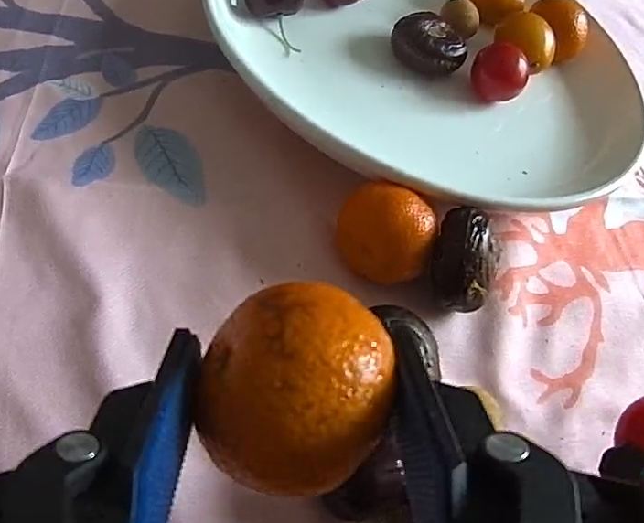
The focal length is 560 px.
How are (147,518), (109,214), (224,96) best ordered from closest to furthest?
(147,518)
(109,214)
(224,96)

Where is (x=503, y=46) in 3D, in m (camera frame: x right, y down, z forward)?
(0.096, -0.109, 0.266)

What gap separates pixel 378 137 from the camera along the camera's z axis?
24.9 centimetres

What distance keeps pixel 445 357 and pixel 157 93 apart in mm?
169

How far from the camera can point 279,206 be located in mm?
227

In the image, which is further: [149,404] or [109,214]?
[109,214]

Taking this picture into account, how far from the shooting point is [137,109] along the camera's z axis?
0.775 feet

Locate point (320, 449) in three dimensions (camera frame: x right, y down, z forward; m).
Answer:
(0.000, 0.035, 0.100)

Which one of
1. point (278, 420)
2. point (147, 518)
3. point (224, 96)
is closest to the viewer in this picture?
point (147, 518)

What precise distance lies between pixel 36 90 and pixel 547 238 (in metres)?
0.25

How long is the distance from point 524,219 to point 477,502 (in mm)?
202

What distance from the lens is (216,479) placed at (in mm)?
168

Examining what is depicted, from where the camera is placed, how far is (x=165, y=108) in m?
0.24

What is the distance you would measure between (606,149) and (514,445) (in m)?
0.24

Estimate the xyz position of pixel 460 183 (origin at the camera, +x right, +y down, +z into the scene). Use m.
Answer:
(0.062, -0.034, 0.246)

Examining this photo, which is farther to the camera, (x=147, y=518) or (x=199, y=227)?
(x=199, y=227)

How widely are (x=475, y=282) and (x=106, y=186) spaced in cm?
14.7

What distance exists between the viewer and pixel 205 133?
237mm

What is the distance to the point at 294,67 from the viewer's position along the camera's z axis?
0.26 meters

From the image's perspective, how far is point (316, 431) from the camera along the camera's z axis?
0.10m

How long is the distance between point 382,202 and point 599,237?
0.14 m

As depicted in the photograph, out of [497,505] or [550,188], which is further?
[550,188]

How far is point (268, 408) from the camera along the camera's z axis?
0.10 meters
